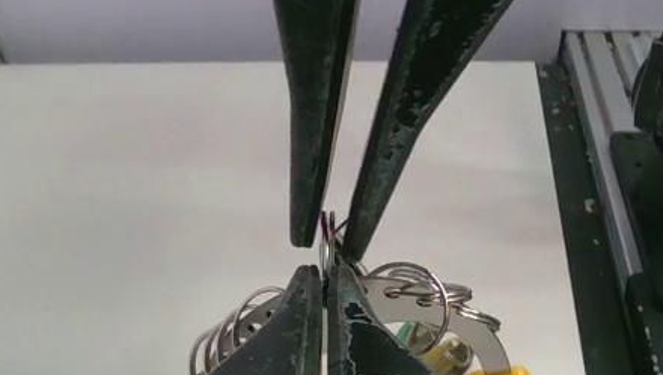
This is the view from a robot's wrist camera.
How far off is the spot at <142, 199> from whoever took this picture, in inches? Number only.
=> 22.2
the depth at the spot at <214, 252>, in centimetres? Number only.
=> 50.4
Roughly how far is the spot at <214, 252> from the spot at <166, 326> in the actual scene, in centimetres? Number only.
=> 7.6
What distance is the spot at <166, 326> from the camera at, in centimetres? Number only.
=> 44.9
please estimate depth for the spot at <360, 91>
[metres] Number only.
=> 0.685
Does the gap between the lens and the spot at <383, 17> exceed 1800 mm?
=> no
